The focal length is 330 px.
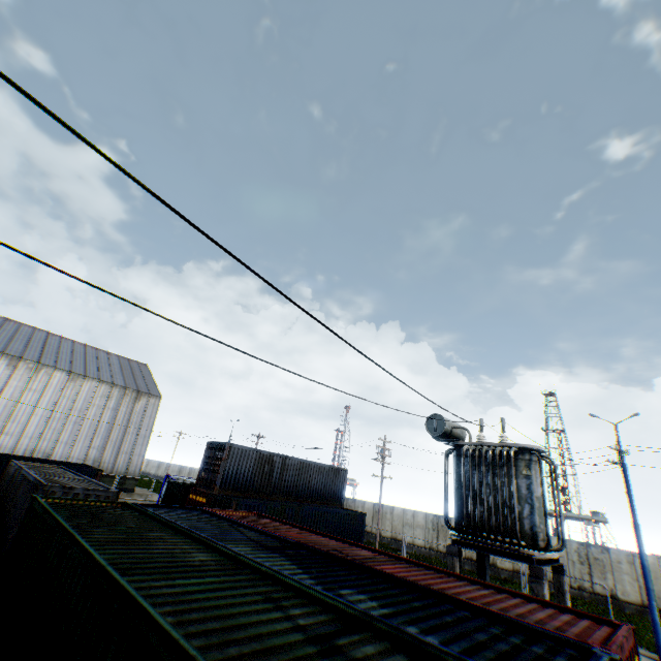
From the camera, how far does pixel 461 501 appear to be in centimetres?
1067

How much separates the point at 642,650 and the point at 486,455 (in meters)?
14.2

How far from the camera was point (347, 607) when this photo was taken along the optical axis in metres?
4.61

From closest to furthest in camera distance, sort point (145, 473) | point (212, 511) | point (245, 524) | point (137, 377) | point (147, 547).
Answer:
point (147, 547) < point (245, 524) < point (212, 511) < point (137, 377) < point (145, 473)

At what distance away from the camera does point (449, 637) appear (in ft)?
14.8

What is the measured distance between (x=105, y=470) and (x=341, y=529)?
1074 inches

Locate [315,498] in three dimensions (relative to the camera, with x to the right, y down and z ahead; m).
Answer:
(-1.17, 13.06, 25.72)

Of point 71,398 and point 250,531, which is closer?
point 250,531

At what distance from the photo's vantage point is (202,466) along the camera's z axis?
22.2 metres

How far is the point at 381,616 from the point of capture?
16.0 ft

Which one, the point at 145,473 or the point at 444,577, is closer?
the point at 444,577

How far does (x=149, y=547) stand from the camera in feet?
20.9

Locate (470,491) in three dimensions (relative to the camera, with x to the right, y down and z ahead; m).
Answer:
(4.27, 4.90, 10.09)

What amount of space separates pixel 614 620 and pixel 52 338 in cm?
5539

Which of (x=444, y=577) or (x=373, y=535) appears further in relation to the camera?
(x=373, y=535)

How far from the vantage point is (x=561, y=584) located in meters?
9.35

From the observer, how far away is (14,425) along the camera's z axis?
3133cm

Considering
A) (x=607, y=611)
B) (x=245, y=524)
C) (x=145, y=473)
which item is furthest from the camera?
(x=145, y=473)

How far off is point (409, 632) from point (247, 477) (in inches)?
782

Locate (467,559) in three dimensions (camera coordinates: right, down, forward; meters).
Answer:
(11.44, 19.12, 27.62)

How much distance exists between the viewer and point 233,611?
414 cm

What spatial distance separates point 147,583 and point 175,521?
5709 mm

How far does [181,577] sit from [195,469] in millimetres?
66020
